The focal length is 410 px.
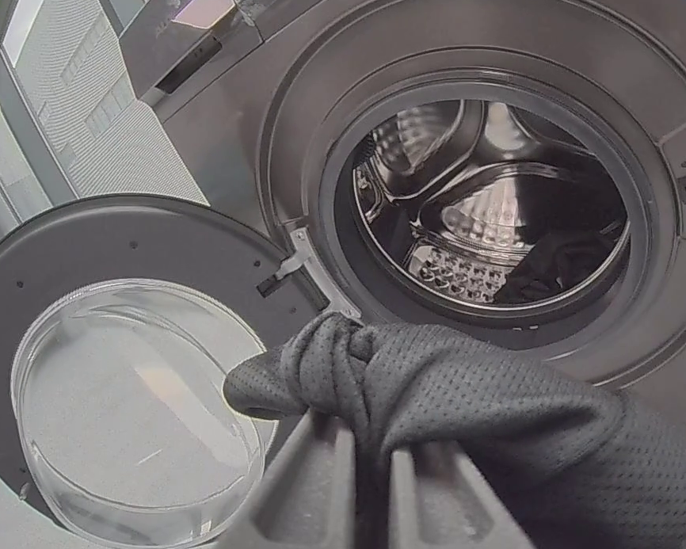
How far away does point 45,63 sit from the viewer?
1742mm

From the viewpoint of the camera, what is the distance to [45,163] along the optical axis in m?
2.203

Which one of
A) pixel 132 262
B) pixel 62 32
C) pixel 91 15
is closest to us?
pixel 132 262

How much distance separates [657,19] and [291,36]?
27.9 cm

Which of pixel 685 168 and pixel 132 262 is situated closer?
pixel 685 168

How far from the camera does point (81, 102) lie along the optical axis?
175.7 centimetres

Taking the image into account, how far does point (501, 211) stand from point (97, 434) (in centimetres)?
63.8

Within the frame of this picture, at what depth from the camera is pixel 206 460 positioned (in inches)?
17.82

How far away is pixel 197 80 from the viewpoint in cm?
38.2

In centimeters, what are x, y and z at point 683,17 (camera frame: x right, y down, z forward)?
(21.5, -14.6, 17.3)

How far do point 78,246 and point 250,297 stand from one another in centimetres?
18.3

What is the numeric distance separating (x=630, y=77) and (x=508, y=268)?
1.461 ft

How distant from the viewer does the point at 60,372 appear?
388mm

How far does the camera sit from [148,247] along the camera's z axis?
39.5 cm

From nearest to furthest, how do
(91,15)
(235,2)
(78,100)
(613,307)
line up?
(235,2)
(613,307)
(91,15)
(78,100)

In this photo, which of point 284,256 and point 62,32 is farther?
point 62,32

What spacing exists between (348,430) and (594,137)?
27.9 centimetres

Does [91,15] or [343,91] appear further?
[91,15]

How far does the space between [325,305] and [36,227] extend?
32.4 centimetres

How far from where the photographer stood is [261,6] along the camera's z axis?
29.2 cm

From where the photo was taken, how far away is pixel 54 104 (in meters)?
1.909

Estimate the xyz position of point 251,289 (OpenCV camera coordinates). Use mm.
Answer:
(-97, 18, 440)

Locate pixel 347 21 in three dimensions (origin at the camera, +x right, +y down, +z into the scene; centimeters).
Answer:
(0.2, -19.4, 27.8)
